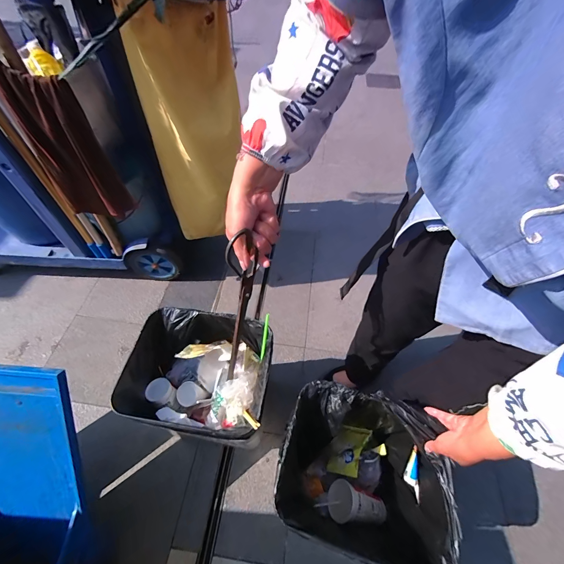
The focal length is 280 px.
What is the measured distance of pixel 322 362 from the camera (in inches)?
40.66

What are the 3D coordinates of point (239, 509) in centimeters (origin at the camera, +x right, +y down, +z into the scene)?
(-11.9, 64.1, 78.8)

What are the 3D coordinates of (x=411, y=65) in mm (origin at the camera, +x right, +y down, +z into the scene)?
(97, -162, 215)

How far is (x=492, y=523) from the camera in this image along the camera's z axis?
789mm

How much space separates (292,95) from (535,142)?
0.860 ft

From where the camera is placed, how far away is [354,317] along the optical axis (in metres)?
1.13

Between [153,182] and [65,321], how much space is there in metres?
0.65

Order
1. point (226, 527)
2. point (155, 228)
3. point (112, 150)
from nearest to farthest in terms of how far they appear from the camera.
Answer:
point (226, 527) → point (112, 150) → point (155, 228)

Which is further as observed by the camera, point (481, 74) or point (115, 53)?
point (115, 53)

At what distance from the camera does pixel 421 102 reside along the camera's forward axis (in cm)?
22.8

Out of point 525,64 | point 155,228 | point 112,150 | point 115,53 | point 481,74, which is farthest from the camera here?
point 155,228

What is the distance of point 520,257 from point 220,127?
30.42 inches

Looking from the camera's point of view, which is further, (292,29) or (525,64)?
(292,29)

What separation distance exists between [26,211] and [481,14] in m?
1.48

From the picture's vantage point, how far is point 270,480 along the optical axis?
829 mm

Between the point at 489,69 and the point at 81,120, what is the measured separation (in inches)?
35.67

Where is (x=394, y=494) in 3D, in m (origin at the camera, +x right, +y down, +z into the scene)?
(0.281, 0.534, 0.706)

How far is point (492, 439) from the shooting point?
0.39 m

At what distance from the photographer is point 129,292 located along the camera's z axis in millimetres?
1191

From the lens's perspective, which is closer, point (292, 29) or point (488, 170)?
point (488, 170)

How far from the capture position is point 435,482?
1.757 ft

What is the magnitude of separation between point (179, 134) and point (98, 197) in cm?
37.1

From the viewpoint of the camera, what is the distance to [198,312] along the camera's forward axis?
2.209ft
